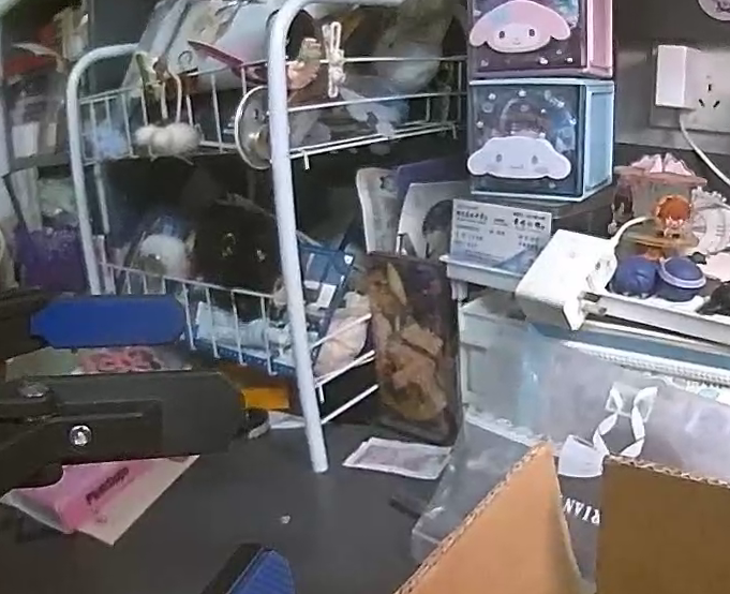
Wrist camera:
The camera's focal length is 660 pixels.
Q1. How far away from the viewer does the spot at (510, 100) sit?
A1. about 0.451 m

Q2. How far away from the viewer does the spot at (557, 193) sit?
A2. about 0.450 m

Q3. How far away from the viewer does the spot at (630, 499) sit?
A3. about 0.194 m

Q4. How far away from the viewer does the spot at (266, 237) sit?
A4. about 0.533 m

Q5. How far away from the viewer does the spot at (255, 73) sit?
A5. about 0.474 m

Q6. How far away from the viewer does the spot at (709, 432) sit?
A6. about 0.340 m

